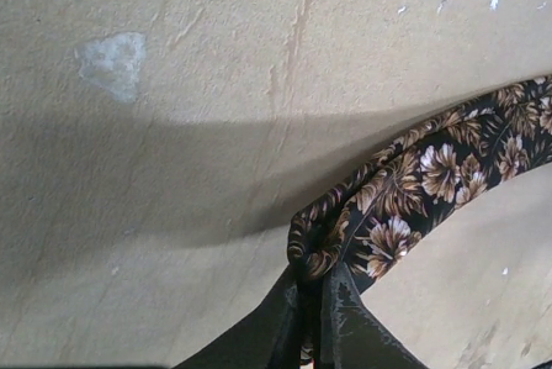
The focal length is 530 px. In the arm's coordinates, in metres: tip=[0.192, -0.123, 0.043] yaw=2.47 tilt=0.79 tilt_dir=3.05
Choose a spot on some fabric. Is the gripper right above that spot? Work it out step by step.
Fabric: pixel (548, 116)
Going straight down, the gripper lands at: (251, 224)
Error right in the picture ≈ 0.160 m
Error up in the picture ≈ 0.008 m
Picture right, in the arm's axes = (cos(yaw), sin(yaw)) = (cos(2.47), sin(2.47)) = (-0.783, 0.622)
Picture up, in the arm's axes = (-sin(yaw), cos(yaw)) = (-0.622, -0.783)
Move = error right × picture right + error up × picture up = 0.160 × (-0.783, 0.622) + 0.008 × (-0.622, -0.783) = (-0.130, 0.093) m
Goal = tip + move = (0.192, -0.123) + (-0.130, 0.093) = (0.062, -0.030) m
Distance to move = √((-0.130)² + 0.093²) = 0.160 m
Lined up (within 0.02 m)? 0.160 ≥ 0.02, so no
